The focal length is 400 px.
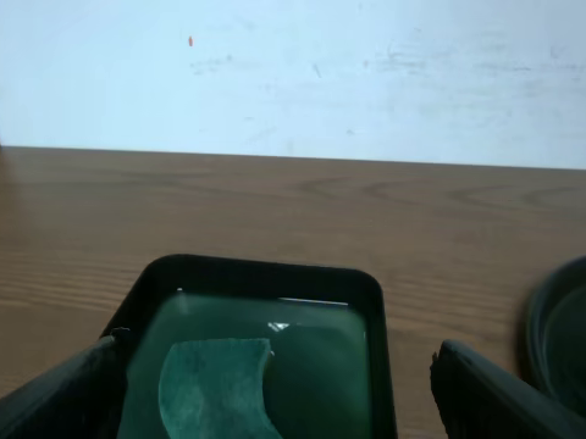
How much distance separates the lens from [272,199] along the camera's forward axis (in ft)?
1.633

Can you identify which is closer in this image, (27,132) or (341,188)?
(341,188)

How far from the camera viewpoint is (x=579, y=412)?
25.9cm

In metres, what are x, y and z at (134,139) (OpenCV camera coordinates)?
(-0.248, -0.125, 0.612)

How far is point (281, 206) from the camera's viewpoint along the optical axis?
483 mm

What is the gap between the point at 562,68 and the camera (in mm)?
517

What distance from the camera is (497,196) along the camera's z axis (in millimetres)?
512

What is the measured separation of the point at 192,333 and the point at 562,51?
55.2 centimetres

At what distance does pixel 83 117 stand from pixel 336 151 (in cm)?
39.3

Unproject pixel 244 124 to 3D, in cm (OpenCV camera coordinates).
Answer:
(-7.2, -14.0, 58.3)

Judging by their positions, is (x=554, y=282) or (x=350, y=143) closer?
(x=554, y=282)

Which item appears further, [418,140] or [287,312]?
[418,140]

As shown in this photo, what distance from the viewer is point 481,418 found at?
0.077 metres

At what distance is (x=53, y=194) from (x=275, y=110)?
0.320 m

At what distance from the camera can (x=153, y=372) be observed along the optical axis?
27.5 cm

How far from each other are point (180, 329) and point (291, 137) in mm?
359

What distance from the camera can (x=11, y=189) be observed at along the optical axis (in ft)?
1.685

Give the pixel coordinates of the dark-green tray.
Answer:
[271, 409]
